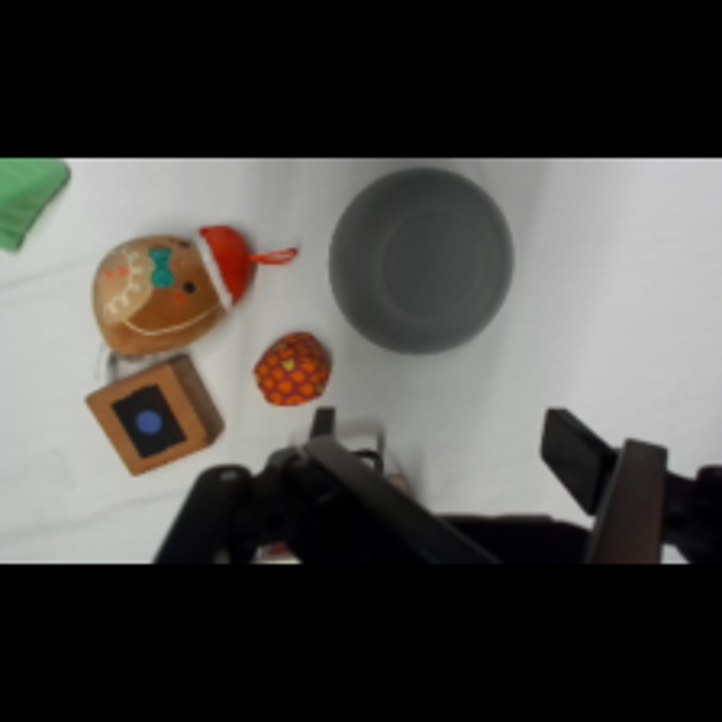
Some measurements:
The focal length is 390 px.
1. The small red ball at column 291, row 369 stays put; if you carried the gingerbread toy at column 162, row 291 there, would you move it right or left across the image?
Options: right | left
right
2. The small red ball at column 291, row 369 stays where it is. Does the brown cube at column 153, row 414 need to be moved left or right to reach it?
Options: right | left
right
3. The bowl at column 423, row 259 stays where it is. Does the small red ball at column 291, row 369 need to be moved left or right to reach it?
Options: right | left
right
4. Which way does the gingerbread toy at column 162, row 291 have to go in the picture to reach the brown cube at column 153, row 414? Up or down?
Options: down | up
down
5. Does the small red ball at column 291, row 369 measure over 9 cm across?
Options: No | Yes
No
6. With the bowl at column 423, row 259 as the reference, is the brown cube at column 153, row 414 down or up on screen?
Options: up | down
down
